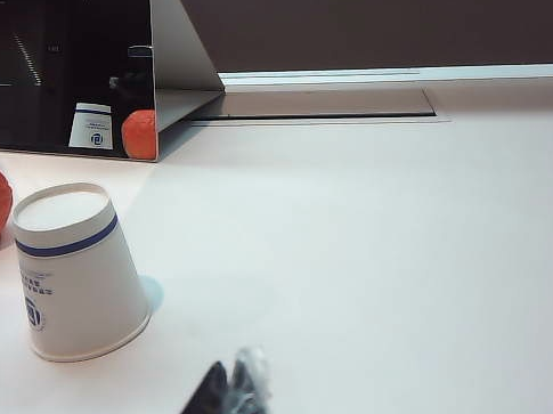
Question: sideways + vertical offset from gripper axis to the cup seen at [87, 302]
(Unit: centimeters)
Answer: Left by 10 centimeters, down by 14 centimeters

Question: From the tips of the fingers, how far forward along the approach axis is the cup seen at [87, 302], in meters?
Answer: Around 0.15 meters

